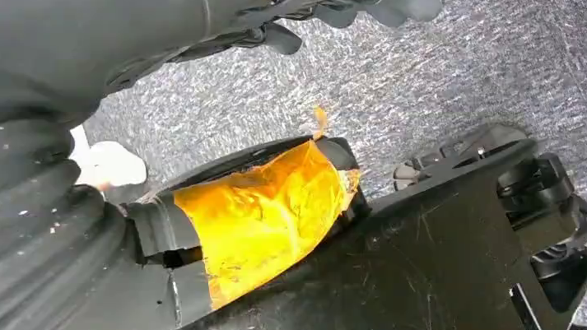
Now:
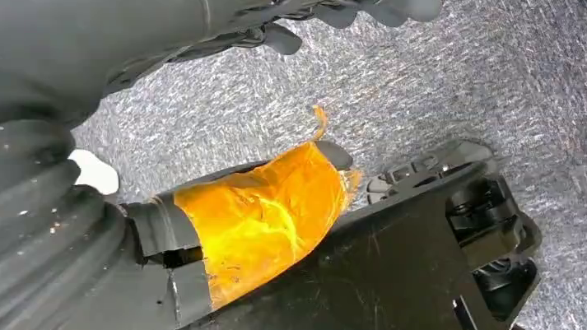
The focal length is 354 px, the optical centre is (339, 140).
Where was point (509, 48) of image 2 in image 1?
[545, 24]
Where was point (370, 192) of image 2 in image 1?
[396, 179]
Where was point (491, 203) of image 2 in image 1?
[542, 184]
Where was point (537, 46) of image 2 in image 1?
[577, 21]
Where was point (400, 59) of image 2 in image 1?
[427, 41]
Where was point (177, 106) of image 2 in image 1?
[200, 96]
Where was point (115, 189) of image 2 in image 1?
[143, 179]
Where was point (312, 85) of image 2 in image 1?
[335, 70]
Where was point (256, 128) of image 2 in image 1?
[279, 116]
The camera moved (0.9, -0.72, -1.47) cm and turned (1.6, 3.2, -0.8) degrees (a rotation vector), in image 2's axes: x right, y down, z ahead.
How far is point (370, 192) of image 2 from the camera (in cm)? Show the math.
Same point in image 1: (396, 179)
Lens distortion: small
Corrected for the turn = (396, 179) rotated by (-1.6, -3.2, 0.8) degrees = (375, 189)
Parallax in x = 375 - 370 = 5 px, too small to triangulate
Estimated depth ≈ 63.7 cm
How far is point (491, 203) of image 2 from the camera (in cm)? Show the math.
Same point in image 1: (542, 184)
Lens distortion: small
Corrected for the turn = (542, 184) rotated by (-1.6, -3.2, 0.8) degrees = (517, 195)
Parallax in x = 517 - 491 = 26 px
Pixels from centre = 517 - 339 = 178 px
Depth = (focal length * move right - pixels from centre * move ahead) / parallax = (354 * 0.9 - 178 * (-1.47)) / 26 = (318.6 - (-261.66)) / 26 = 580.26 / 26 = 22.3 cm
